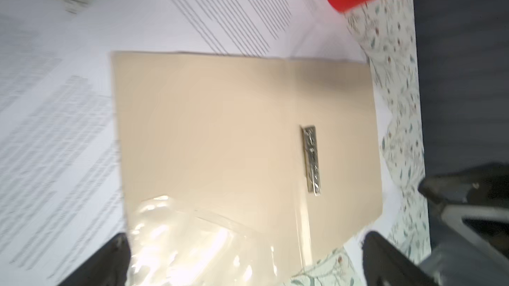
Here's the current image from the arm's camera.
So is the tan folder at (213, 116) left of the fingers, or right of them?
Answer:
Left
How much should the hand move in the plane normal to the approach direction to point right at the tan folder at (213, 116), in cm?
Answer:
Left: 3.7 cm / down: 5.3 cm
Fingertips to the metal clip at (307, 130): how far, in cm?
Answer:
31.5 cm
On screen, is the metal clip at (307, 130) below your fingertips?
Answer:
No
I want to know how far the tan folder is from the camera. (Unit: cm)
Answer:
29.8 cm
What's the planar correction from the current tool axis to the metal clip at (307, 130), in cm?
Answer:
Right: 10.6 cm / down: 11.5 cm
